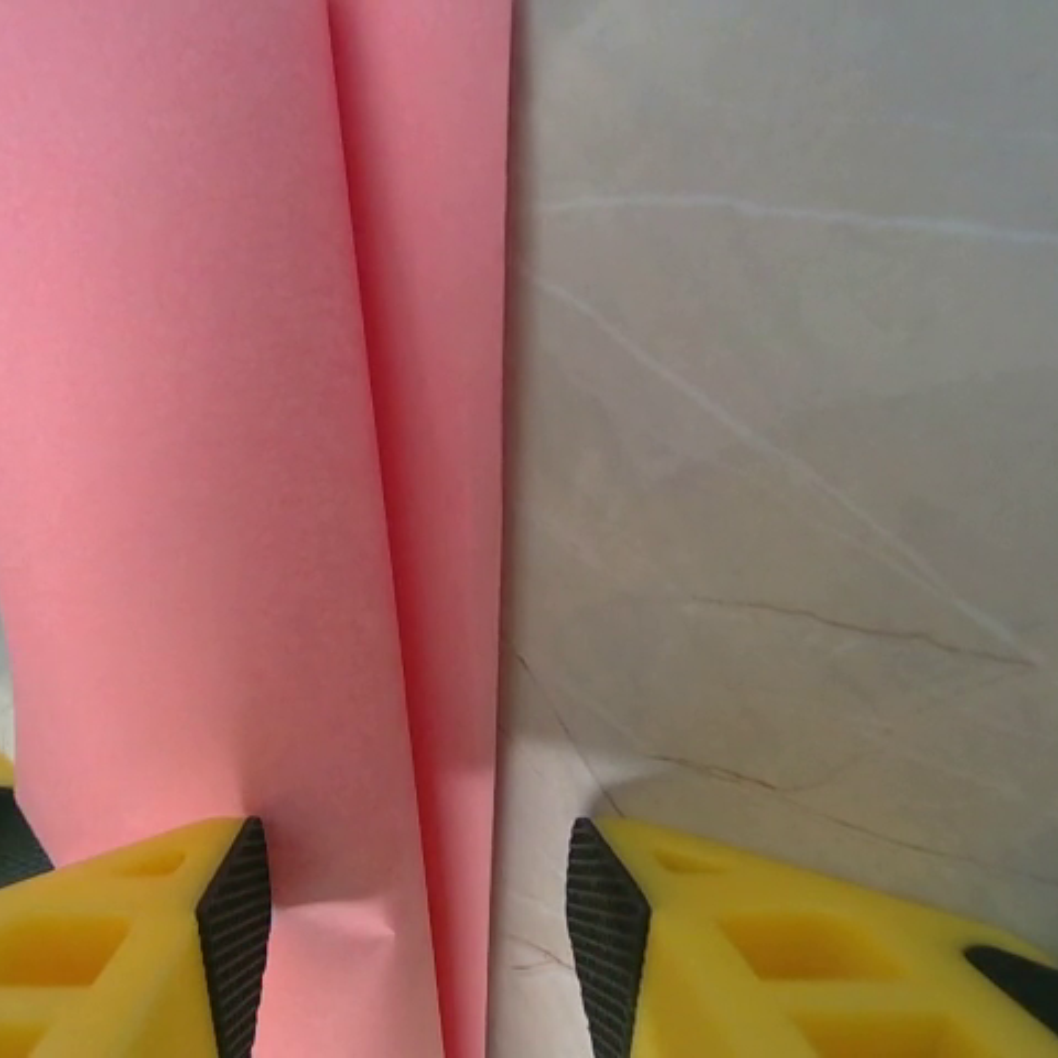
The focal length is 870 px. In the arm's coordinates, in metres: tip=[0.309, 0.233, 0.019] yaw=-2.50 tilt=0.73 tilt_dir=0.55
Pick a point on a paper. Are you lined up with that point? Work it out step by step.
Paper: pixel (199, 441)
Where the gripper would land if it went straight down: (422, 858)
Offset right in the picture ≈ -0.019 m
Offset up in the picture ≈ 0.045 m
Picture right, in the arm's axes = (cos(yaw), sin(yaw)) = (cos(-2.50), sin(-2.50)) = (-0.801, -0.598)
Picture up, in the arm's axes = (-sin(yaw), cos(yaw)) = (0.598, -0.801)
Move = offset right · picture right + offset up · picture up = -0.019 · (-0.801, -0.598) + 0.045 · (0.598, -0.801) = (0.042, -0.025) m
New position = tip + move = (0.309, 0.233) + (0.042, -0.025) = (0.351, 0.208) m
Length of the move = √(0.042² + (-0.025)²) = 0.049 m
Lined up (within 0.02 m)? 0.049 ≥ 0.02, so no
